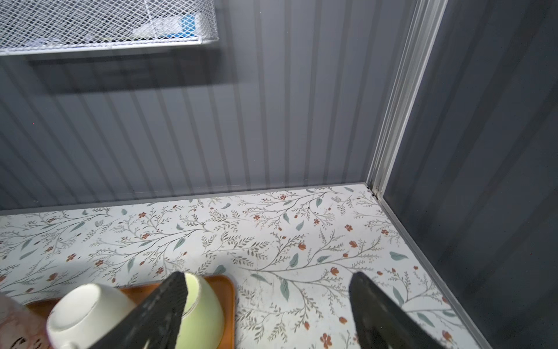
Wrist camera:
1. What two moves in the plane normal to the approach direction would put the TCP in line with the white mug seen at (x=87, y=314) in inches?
Move 8.6 inches left and 6.2 inches down to align with the white mug seen at (x=87, y=314).
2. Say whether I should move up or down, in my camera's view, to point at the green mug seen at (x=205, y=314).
Shift down, then it points at the green mug seen at (x=205, y=314).
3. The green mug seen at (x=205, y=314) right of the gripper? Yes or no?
no
